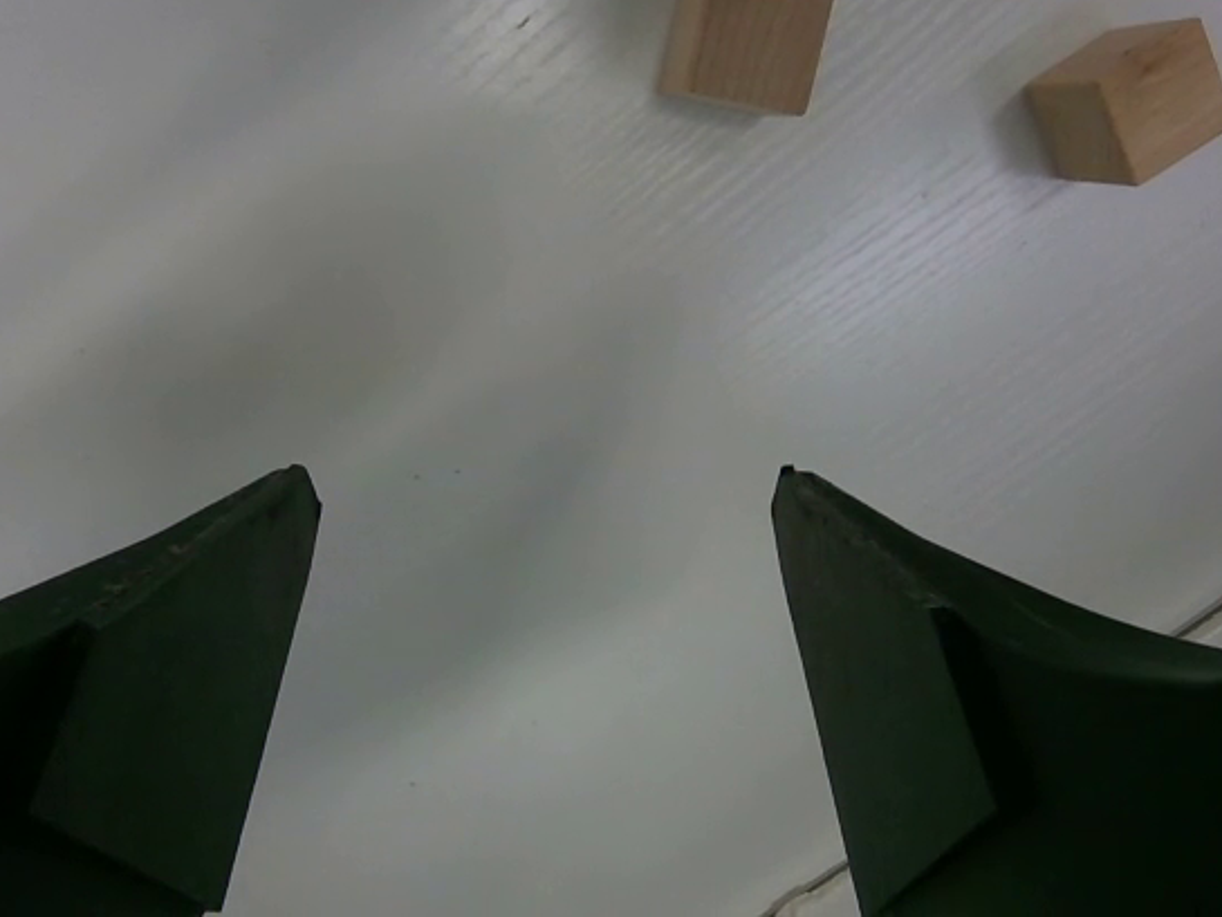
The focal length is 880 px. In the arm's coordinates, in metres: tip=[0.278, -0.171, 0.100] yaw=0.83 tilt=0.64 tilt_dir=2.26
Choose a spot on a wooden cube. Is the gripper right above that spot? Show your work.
Wooden cube: pixel (1137, 99)
Where the gripper would land: (517, 369)
Error right in the picture ≈ 0.150 m
Error up in the picture ≈ 0.070 m
Picture right, in the arm's axes = (cos(yaw), sin(yaw)) = (cos(0.83), sin(0.83)) = (0.675, 0.738)
Picture up, in the arm's axes = (-sin(yaw), cos(yaw)) = (-0.738, 0.675)
Move = error right · picture right + error up · picture up = 0.150 · (0.675, 0.738) + 0.070 · (-0.738, 0.675) = (0.050, 0.158) m
Goal = tip + move = (0.278, -0.171) + (0.050, 0.158) = (0.328, -0.013) m
Distance to move = √(0.050² + 0.158²) = 0.166 m
Lined up (within 0.02 m)? 0.166 ≥ 0.02, so no
